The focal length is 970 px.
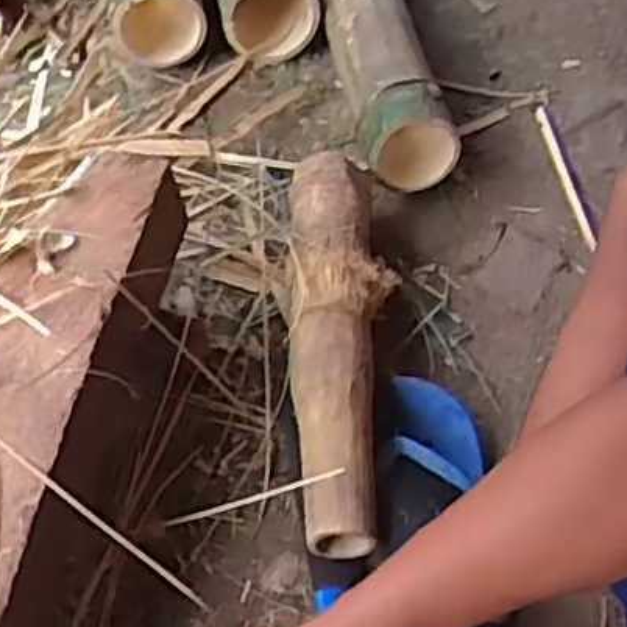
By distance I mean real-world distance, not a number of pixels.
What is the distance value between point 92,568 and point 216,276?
340mm

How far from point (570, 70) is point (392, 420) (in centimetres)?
66.6

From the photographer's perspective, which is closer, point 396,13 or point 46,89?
point 396,13

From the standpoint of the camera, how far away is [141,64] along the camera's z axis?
126.2cm

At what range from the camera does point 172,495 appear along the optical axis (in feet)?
2.86

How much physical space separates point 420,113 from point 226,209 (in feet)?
0.78

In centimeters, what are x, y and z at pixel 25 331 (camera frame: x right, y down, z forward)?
(-22.9, 1.4, 77.6)

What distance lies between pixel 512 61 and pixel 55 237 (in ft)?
2.49

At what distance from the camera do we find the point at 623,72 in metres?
1.32

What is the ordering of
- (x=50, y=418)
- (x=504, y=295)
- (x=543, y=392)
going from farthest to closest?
(x=504, y=295), (x=50, y=418), (x=543, y=392)

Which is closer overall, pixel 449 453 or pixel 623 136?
pixel 449 453

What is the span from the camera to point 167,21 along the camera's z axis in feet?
4.01

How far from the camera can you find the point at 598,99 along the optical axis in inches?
49.63

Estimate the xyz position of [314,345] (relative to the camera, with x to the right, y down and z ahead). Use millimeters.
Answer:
(1, 30, 904)

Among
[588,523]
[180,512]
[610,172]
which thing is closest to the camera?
[588,523]

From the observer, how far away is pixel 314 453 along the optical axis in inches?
33.08

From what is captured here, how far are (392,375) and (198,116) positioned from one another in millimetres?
451

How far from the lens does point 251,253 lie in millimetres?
1053

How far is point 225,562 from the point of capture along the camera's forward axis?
2.770 ft

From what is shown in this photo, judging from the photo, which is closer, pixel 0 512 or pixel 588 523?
pixel 588 523

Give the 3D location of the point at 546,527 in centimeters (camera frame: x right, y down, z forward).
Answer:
(11.7, 10.8, 48.2)

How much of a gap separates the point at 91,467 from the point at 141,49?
23.97 inches

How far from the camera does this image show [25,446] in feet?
2.41
